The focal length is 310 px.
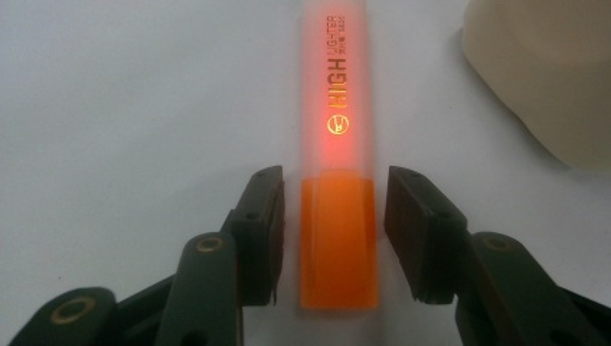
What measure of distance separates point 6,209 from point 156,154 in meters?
0.054

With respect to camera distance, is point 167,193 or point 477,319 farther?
point 167,193

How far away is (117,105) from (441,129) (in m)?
0.124

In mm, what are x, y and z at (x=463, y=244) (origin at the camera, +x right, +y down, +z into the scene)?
(35, 16, 69)

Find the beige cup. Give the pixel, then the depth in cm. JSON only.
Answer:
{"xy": [546, 71], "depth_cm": 9.1}

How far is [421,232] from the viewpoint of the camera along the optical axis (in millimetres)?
72

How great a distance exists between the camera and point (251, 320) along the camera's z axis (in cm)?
10.1

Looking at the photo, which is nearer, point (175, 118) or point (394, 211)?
point (394, 211)

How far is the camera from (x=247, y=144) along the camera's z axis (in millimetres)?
116

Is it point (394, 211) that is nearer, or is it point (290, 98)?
point (394, 211)

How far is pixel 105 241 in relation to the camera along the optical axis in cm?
10.6

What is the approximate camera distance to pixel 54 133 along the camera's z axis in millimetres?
116

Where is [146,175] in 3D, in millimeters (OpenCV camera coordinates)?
(-58, 1, 112)

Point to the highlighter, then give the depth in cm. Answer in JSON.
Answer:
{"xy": [336, 108], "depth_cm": 10.5}

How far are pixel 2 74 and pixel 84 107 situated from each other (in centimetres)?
3.6

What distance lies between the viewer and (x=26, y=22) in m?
0.127

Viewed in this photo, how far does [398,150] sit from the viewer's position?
0.116m

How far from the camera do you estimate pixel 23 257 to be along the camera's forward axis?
104 mm
